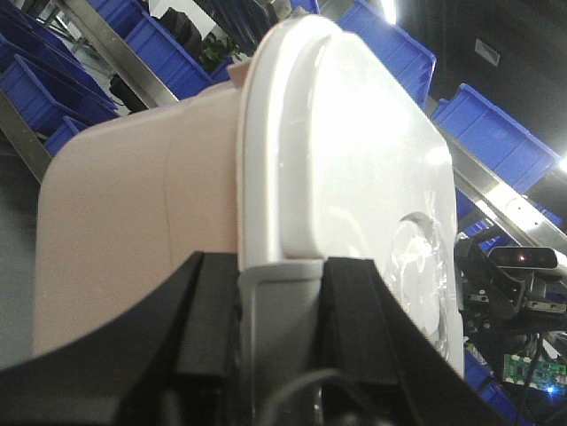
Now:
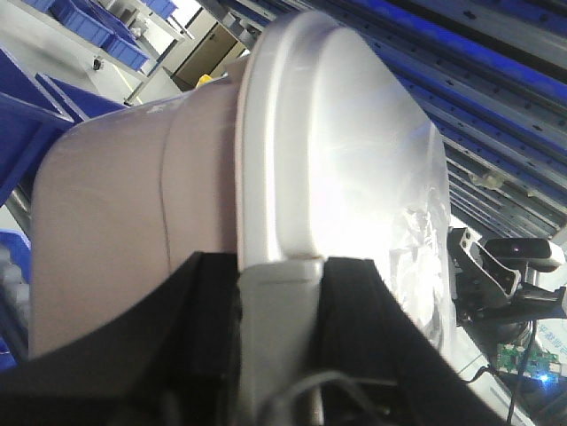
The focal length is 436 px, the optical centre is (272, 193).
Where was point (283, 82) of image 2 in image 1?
[286, 85]
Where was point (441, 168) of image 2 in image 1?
[446, 175]
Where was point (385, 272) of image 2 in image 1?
[388, 277]
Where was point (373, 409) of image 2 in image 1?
on the gripper
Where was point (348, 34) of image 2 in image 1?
[351, 39]
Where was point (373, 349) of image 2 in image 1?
on the gripper
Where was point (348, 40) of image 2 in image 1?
[351, 45]
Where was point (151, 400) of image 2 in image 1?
on the gripper
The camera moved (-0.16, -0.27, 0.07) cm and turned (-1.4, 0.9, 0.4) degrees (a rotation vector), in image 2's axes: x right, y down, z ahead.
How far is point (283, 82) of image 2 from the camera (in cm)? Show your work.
Match in image 1: (286, 85)
Lens distortion: small
With the camera's turn undone = (286, 85) rotated by (1.4, -0.9, -0.4) degrees = (278, 74)
Disparity in y = 74 − 82 = -8 px, too small to triangulate
Depth ≈ 13.2 cm
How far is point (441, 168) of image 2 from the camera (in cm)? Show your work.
Match in image 1: (446, 175)
Lens distortion: small
With the camera's turn undone = (446, 175) rotated by (1.4, -0.9, -0.4) degrees = (438, 163)
Disparity in y = 163 − 168 = -5 px, too small to triangulate
Depth ≈ 27.8 cm
